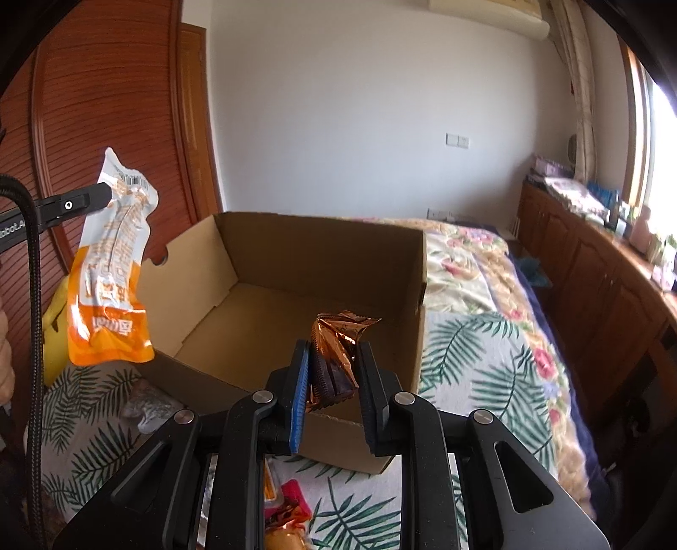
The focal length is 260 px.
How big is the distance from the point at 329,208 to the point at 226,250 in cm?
175.7

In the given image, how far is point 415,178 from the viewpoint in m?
1.761

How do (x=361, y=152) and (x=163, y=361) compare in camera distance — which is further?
(x=361, y=152)

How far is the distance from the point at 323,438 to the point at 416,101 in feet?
6.377

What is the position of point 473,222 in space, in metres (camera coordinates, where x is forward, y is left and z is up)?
(1.825, -1.133, 0.461)

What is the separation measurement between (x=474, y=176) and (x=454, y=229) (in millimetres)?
845

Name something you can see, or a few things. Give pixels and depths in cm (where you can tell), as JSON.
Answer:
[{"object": "cardboard box", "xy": [322, 271], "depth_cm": 35.5}, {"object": "leaf-print bedspread", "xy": [478, 364], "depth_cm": 26.8}, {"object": "crumpled copper-foil snack packet", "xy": [339, 343], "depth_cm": 11.3}, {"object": "white-and-orange snack pouch", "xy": [112, 271]}]

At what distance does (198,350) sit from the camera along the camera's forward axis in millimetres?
301

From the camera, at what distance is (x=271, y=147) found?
6.050 ft

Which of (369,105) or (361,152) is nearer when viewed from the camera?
(369,105)

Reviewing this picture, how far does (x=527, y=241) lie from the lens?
1.511m

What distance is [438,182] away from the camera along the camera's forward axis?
1726mm

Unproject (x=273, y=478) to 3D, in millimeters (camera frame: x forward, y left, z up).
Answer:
(176, 51, -174)

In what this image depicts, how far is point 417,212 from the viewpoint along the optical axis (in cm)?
190.8

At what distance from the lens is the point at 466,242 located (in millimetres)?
1052

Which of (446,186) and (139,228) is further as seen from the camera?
(446,186)

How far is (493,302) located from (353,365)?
2.730ft

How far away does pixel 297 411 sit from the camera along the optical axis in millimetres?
73
